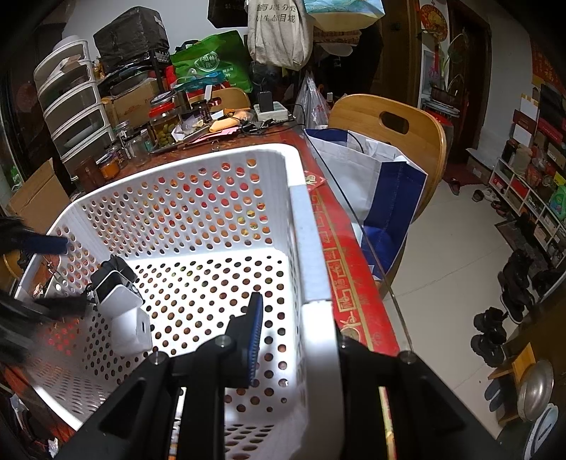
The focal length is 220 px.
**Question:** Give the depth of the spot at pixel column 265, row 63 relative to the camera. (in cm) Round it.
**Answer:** about 62 cm

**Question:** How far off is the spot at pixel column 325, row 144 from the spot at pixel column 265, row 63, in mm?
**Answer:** about 512 mm

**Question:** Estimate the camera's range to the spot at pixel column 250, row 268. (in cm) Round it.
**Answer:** about 23 cm

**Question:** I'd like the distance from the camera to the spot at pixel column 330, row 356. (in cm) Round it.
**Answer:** about 6 cm

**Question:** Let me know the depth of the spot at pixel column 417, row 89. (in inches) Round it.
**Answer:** about 52 in

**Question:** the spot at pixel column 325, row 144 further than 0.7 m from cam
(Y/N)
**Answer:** N

